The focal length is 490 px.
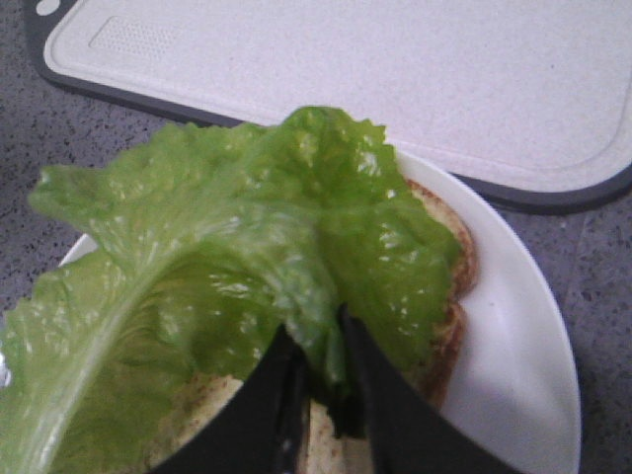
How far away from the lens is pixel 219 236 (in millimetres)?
123

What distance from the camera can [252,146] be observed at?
0.146 metres

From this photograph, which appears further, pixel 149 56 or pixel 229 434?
pixel 149 56

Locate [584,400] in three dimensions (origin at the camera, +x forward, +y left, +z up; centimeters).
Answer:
(15.4, -8.5, -5.5)

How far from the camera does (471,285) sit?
0.520 feet

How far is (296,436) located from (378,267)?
0.187ft

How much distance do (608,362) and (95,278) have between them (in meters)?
0.160

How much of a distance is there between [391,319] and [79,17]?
0.264 m

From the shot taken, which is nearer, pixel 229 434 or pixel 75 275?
pixel 229 434

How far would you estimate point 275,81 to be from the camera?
23.4 cm

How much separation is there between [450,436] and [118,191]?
12.0cm

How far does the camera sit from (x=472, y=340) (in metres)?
0.155

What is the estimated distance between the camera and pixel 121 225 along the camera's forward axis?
0.137 m

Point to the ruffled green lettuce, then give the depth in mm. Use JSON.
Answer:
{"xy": [246, 227], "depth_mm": 122}

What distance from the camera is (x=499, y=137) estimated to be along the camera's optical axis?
0.197 m

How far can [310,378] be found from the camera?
0.337ft

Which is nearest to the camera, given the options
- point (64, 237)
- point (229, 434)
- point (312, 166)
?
point (229, 434)

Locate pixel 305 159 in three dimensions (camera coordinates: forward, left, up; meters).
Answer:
(0.145, 0.002, 0.020)
